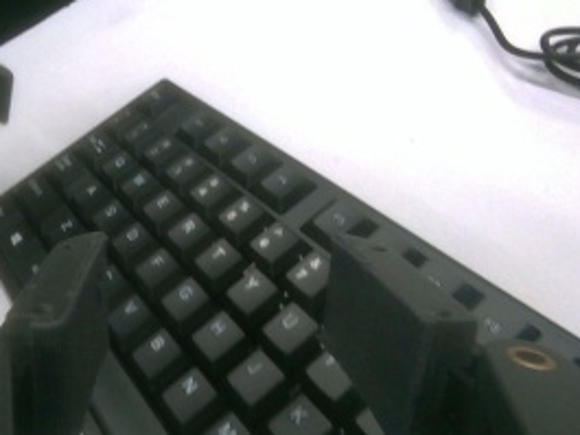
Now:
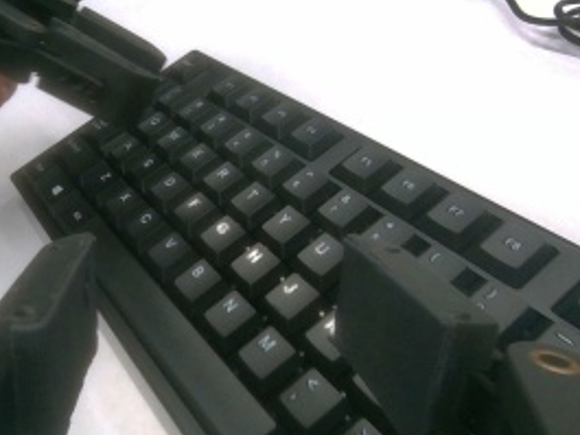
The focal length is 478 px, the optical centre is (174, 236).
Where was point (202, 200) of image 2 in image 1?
[165, 257]
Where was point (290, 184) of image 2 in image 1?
[257, 243]
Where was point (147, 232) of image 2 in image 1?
[108, 292]
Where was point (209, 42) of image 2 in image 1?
[182, 66]
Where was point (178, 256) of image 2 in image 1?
[138, 324]
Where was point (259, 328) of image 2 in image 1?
[220, 413]
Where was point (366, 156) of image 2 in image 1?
[339, 212]
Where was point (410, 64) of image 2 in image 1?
[390, 97]
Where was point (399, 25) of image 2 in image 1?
[380, 51]
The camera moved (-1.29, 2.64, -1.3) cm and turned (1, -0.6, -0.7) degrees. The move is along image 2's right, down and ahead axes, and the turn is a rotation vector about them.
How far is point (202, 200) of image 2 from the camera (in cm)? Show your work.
Match in image 1: (165, 257)
Lens distortion: small
Without the rotation = (165, 257) rotated by (-1, 0.6, 0.7) degrees = (170, 265)
Parallax in y = 265 − 200 = 65 px
Pixels from centre = 265 − 236 = 29 px
Depth = (focal length × move down − pixels from centre × move ahead) ÷ parallax = (478 × 2.64 − 29 × (-1.3)) ÷ 65 = (1261.92 − (-37.7)) ÷ 65 = 1299.62 ÷ 65 = 20.0 cm
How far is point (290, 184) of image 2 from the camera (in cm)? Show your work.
Match in image 1: (257, 243)
Lens distortion: small
Without the rotation = (257, 243) rotated by (-1, 0.6, 0.7) degrees = (262, 252)
Parallax in y = 252 − 184 = 68 px
Pixels from centre = 252 − 236 = 16 px
Depth = (focal length × move down − pixels from centre × move ahead) ÷ parallax = (478 × 2.64 − 16 × (-1.3)) ÷ 68 = (1261.92 − (-20.8)) ÷ 68 = 1282.72 ÷ 68 = 18.9 cm
